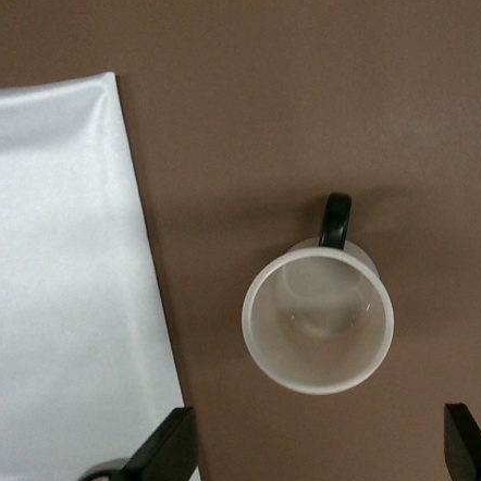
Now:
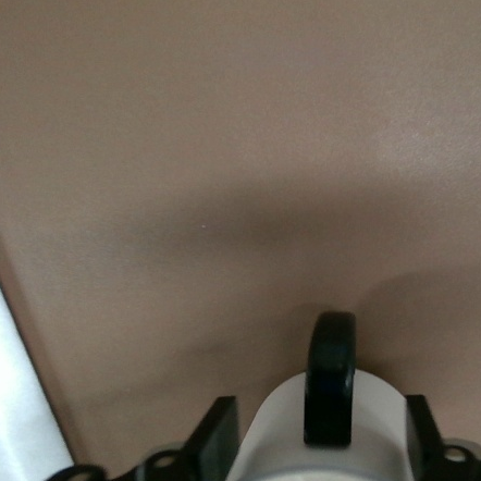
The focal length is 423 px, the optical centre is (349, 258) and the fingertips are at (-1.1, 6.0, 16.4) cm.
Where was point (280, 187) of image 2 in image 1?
[320, 123]
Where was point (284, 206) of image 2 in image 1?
[321, 134]
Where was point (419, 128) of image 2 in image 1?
[411, 104]
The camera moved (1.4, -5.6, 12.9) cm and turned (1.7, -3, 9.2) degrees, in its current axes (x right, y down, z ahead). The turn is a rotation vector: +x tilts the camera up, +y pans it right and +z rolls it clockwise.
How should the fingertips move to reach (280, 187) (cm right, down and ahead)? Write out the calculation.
In image 1: (320, 123)
Lens distortion: small
Without the rotation = (320, 123) rotated by (-1.7, 3, -9.2) degrees = (322, 142)
Shift in y = 142 - 187 = -45 px
Pixels from centre = 142 - 258 = -116 px
Depth = (focal length · move down - pixels from centre · move ahead) / shift = (423 · (-5.6) - (-116) · 12.9) / (-45) = (-2368.8 - (-1496.4)) / (-45) = -872.4 / (-45) = 19.4 cm
Right of the camera = (x - centre x) · depth / focal length = (280 - 349) · 19.4 / 423 = -3.2 cm
Down from the camera = (y - centre y) · depth / focal length = (187 - 258) · 19.4 / 423 = -3.3 cm
Offset = (right, down, depth) - fingertips = (-3.2, -3.3, 19.4) - (-1.1, 6.0, 16.4) = (-2.1, -9.3, 3.0) cm
Between the fingers? no
